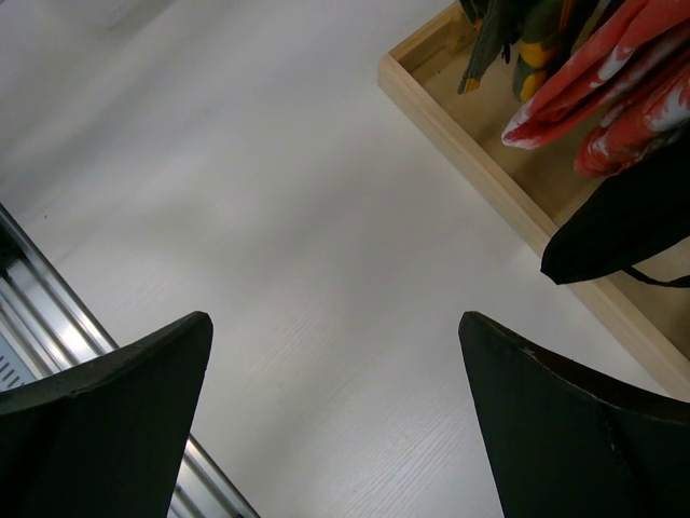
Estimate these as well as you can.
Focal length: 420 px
the cloth near <645, 32> separation from fingertips = 21 cm.
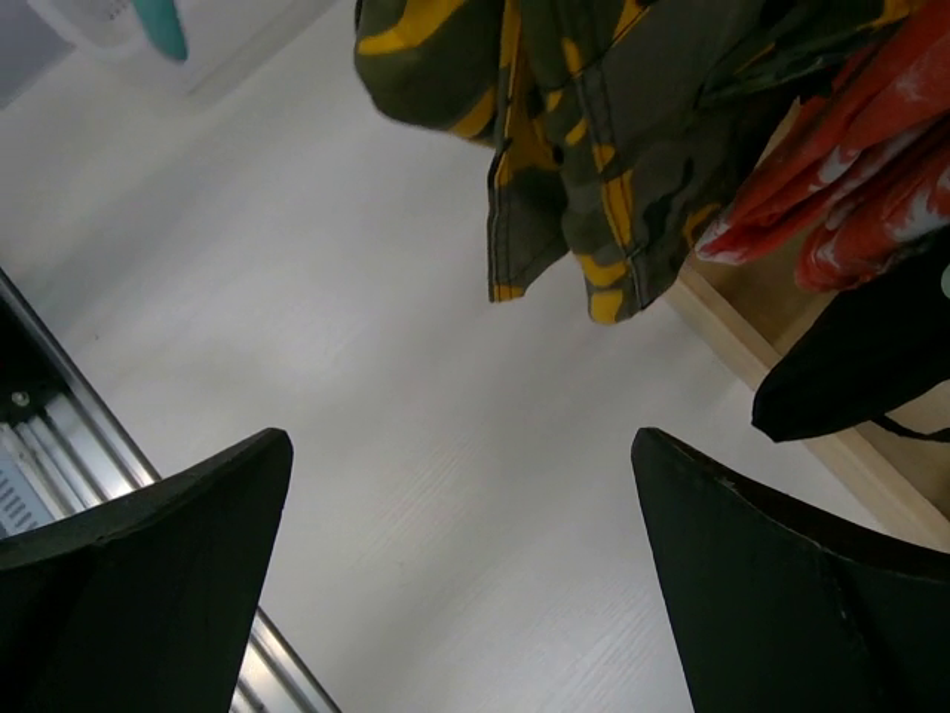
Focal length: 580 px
the cloth near <882, 181> separation from fingertips = 26 cm.
